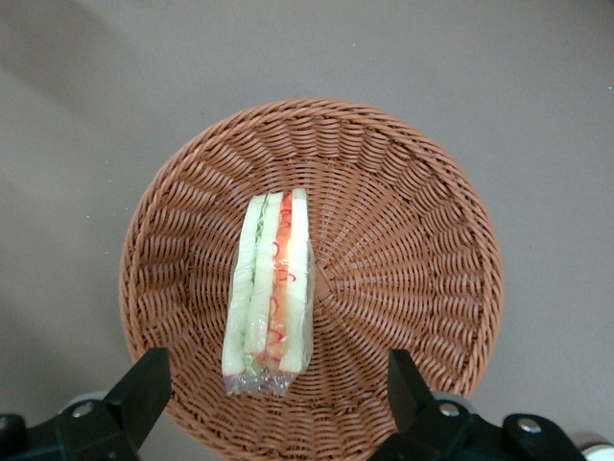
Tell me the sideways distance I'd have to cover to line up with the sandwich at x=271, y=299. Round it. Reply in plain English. The side-to-side move that centers the gripper on the sandwich at x=271, y=299 is 0.01 m to the left.
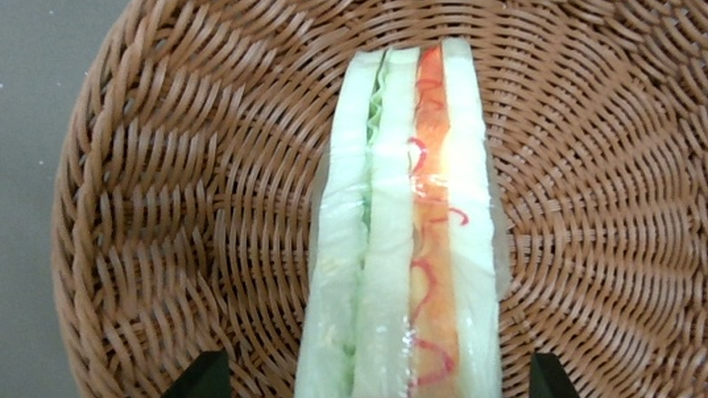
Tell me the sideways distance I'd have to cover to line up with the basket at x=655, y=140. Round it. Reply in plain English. The side-to-side move that centers the gripper on the basket at x=655, y=140 is 0.12 m to the right.
